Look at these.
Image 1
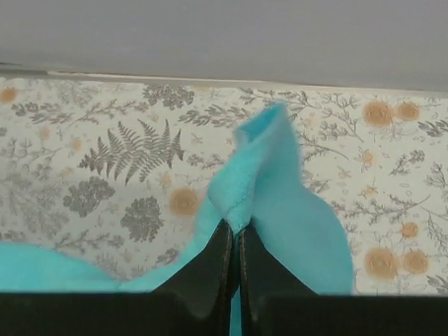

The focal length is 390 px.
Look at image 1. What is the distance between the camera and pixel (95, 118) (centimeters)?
59.5 cm.
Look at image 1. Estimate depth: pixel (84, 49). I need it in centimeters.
It's 58.2 cm away.
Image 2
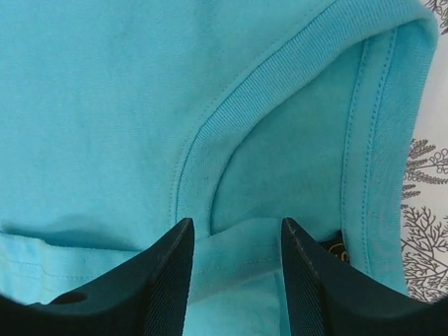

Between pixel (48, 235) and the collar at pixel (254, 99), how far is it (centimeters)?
Roughly 13.0 cm.
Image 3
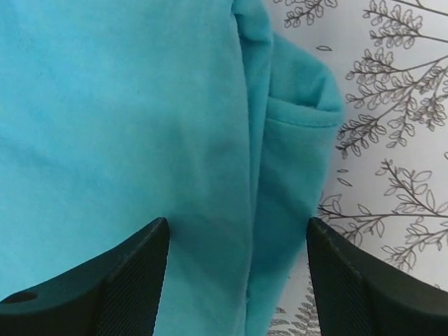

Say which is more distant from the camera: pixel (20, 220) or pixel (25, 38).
Pixel (20, 220) is the farther one.
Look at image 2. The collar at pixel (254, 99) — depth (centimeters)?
14.6 cm or so.
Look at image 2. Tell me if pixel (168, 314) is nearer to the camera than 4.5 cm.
No
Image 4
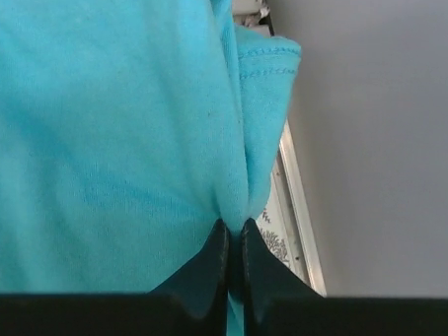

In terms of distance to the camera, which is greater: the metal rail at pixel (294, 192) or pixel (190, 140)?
the metal rail at pixel (294, 192)
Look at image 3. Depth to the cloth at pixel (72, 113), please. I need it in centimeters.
Its depth is about 14.4 cm.
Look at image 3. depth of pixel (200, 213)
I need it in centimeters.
It's 13.9 cm away.
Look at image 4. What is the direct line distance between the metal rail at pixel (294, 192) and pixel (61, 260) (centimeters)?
About 12.7 cm.
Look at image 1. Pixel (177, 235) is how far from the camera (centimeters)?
Maybe 51.1 cm.
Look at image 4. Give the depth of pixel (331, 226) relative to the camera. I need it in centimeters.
Maybe 22.8 cm.
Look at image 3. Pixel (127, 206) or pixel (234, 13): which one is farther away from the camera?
Pixel (127, 206).
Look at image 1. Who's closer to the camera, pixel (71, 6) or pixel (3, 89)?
The closer one is pixel (71, 6).
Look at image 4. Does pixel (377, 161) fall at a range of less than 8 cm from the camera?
No
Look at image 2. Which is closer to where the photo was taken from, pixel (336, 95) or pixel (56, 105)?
Looks like pixel (336, 95).
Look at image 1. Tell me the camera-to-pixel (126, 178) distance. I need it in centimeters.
It's 55.1 cm away.
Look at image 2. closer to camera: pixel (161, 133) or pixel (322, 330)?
pixel (322, 330)
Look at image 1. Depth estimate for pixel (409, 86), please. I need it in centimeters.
Estimated at 53.1 cm.
